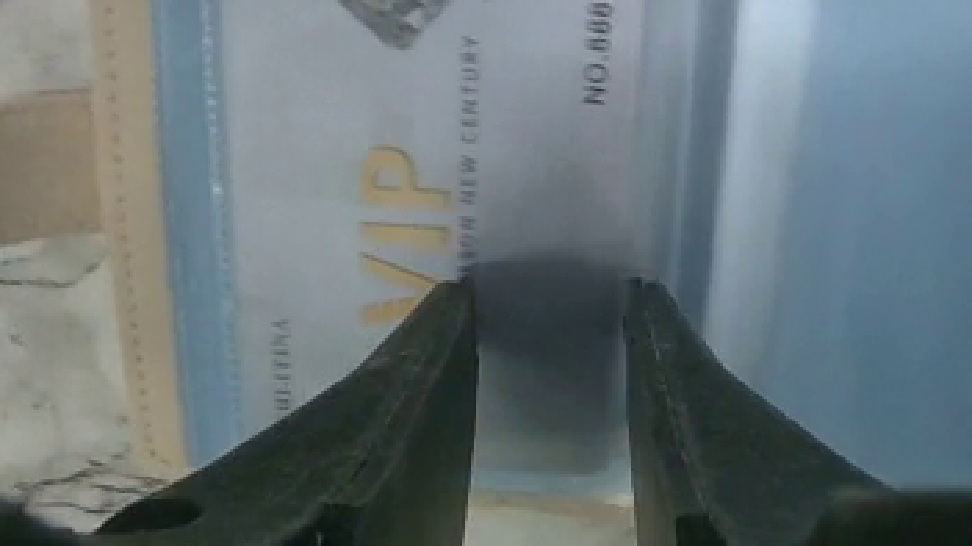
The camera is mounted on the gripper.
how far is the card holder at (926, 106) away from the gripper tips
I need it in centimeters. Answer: 5.6 cm
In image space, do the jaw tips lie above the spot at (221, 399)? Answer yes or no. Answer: yes
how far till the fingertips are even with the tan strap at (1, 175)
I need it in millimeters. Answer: 14 mm
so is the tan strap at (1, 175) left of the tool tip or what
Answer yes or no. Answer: yes
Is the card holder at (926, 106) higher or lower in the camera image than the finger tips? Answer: higher
